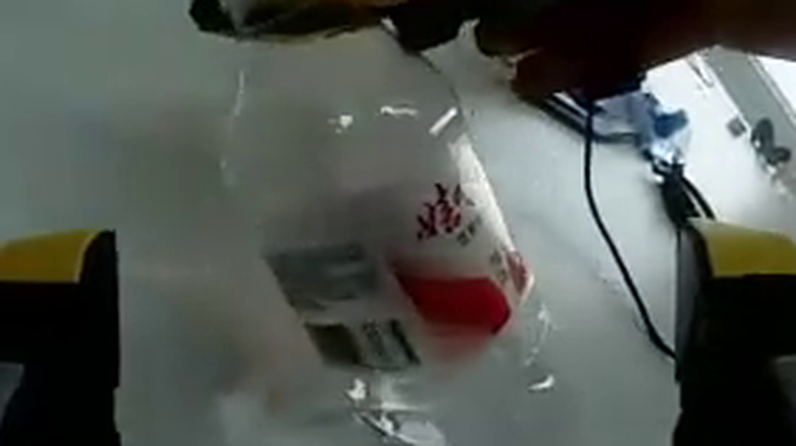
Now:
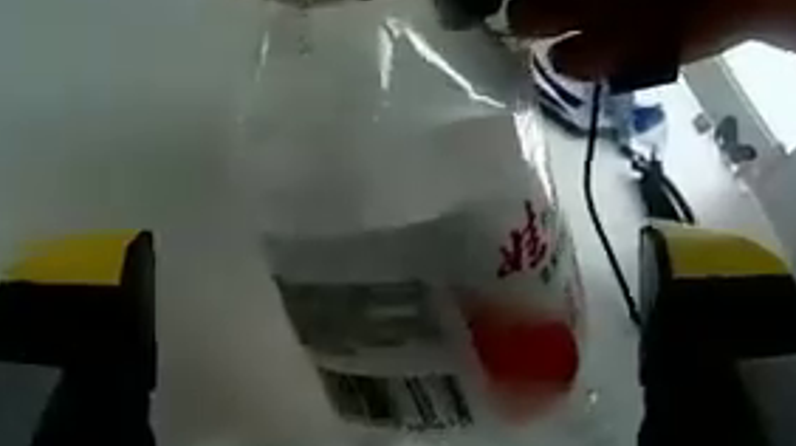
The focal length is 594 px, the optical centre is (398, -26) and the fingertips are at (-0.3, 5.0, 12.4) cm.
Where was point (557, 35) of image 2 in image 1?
[518, 54]
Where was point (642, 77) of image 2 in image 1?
[608, 86]
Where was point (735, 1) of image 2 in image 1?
[687, 10]
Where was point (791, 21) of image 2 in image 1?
[749, 24]
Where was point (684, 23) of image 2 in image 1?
[642, 35]
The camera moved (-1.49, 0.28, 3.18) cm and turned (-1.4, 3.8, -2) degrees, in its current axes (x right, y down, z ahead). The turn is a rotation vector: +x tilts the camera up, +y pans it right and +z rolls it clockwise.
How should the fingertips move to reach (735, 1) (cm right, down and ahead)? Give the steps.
Match in image 1: (687, 10)
Lens distortion: too large to triangulate
Estimated depth ≈ 18.9 cm
Right of the camera ≈ 12.1 cm
Down from the camera ≈ 1.0 cm
From the fingertips = (right, down, depth) - fingertips = (12.1, 1.0, 18.9) - (-0.3, 5.0, 12.4) = (12.4, -4.0, 6.5) cm
If I closed now, would that point be between the fingertips? no
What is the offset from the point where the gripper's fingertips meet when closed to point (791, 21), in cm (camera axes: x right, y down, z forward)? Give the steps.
Match in image 1: (749, 24)
Lens distortion: too large to triangulate
Estimated depth ≈ 19.3 cm
Right of the camera ≈ 15.3 cm
Down from the camera ≈ 1.8 cm
From the fingertips = (right, down, depth) - fingertips = (15.3, 1.8, 19.3) - (-0.3, 5.0, 12.4) = (15.6, -3.2, 6.9) cm
If I closed now, would that point be between the fingertips? no
